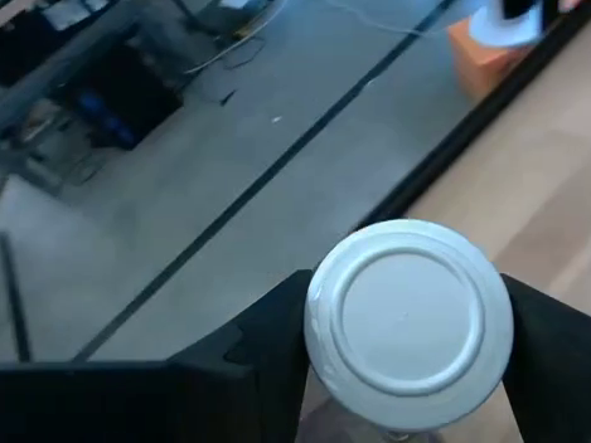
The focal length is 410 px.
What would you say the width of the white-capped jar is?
44 millimeters

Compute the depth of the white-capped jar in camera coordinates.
85 millimeters

